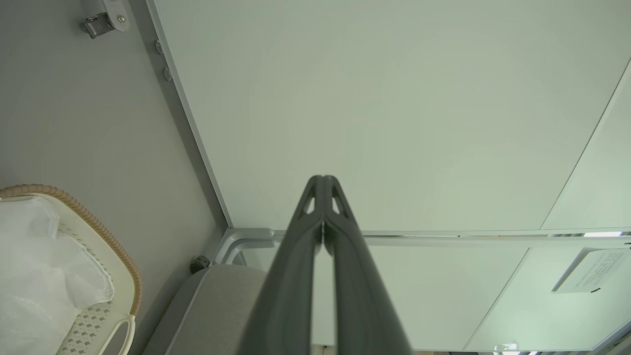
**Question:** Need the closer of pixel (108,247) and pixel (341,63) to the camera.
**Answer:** Pixel (108,247).

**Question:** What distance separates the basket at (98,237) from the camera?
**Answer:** Approximately 14.0 inches.

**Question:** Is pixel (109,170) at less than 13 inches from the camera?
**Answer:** No.

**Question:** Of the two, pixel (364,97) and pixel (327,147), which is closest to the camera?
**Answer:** Pixel (364,97).

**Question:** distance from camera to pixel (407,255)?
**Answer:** Approximately 37.8 inches.

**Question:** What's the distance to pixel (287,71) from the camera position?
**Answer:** Approximately 23.8 inches.

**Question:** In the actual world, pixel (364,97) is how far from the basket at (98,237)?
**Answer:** Approximately 23.8 inches.

